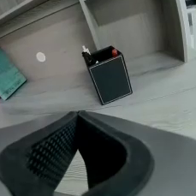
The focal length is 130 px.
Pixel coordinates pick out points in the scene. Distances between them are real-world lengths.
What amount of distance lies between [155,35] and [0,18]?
0.581m

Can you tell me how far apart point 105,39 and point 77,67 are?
0.582 feet

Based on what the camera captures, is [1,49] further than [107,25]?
Yes

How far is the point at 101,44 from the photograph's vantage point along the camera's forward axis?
1.252 ft

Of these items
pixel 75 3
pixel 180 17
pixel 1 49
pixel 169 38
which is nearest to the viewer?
pixel 180 17

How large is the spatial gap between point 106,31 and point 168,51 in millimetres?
246

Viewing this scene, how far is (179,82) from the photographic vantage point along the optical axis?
318 millimetres

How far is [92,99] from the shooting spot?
383mm

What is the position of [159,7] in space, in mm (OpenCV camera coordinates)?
(232, -293, 365)

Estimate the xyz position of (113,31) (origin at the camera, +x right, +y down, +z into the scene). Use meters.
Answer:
(0.064, -0.240, 0.436)

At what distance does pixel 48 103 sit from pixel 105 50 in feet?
0.849

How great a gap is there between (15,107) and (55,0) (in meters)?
0.443

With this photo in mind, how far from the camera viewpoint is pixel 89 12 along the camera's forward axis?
0.312 meters

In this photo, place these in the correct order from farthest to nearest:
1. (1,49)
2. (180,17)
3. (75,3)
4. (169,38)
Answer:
(1,49) → (169,38) → (75,3) → (180,17)

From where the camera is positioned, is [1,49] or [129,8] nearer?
[129,8]

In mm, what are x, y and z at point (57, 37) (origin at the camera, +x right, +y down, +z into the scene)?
(-165, -243, 472)

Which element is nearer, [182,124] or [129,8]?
[182,124]

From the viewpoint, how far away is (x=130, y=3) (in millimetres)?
364

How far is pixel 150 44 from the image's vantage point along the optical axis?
1.508 ft

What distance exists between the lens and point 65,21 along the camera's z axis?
0.425 metres

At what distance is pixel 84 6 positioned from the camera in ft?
0.923

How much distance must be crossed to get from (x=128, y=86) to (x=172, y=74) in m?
0.142

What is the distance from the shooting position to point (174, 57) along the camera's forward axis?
40.3cm
